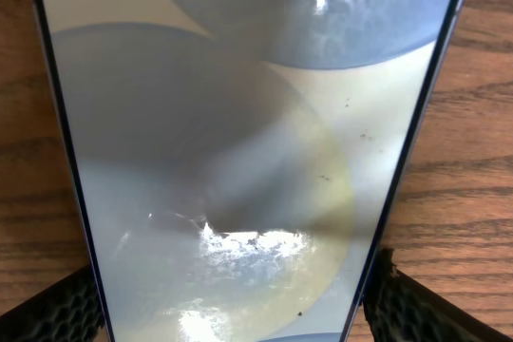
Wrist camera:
How far apart are the fingertips and the phone at x=240, y=104? Roughly is fine.
Roughly 6 cm

